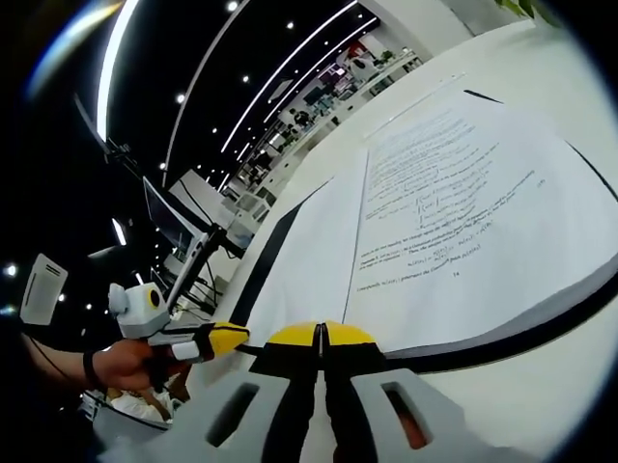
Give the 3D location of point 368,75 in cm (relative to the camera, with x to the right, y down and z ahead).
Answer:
(106.0, -330.0, 313.4)

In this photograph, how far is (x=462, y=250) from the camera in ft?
0.28

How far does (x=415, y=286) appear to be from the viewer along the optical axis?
96 mm

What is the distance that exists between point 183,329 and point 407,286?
0.874 ft

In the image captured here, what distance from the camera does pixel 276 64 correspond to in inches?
139.97

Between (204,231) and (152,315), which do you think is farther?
(204,231)

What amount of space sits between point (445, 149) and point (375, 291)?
5.52 inches

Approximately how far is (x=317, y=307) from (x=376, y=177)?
15.3cm

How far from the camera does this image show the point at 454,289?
3.01 inches

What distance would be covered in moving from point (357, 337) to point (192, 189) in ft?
16.75

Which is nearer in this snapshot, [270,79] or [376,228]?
[376,228]

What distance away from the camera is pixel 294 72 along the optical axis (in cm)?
455.1

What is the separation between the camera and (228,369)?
216 mm

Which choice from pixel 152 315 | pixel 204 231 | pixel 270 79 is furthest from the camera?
pixel 270 79

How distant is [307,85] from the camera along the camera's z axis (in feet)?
15.77

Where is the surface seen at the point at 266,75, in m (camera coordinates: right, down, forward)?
(-1.220, -3.948, 3.759)

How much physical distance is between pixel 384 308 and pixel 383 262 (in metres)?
0.03

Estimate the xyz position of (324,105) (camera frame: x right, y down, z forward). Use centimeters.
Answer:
(21.4, -339.6, 452.3)

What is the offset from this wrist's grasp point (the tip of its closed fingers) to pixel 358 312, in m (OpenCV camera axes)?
(0.022, -0.015, -0.008)

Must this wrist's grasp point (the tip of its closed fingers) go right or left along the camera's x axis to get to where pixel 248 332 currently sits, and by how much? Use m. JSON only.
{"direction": "left", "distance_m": 0.090}

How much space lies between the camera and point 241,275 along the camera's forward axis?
1.518 feet

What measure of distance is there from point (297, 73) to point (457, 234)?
6.61m

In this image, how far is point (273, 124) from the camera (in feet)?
16.82

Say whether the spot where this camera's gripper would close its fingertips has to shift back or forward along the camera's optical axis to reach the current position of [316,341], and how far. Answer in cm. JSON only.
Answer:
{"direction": "back", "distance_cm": 3.9}

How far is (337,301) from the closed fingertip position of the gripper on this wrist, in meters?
0.02

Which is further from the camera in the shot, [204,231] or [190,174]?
[190,174]

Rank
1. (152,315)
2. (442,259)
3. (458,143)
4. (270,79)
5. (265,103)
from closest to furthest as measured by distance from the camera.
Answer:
(442,259), (458,143), (152,315), (270,79), (265,103)
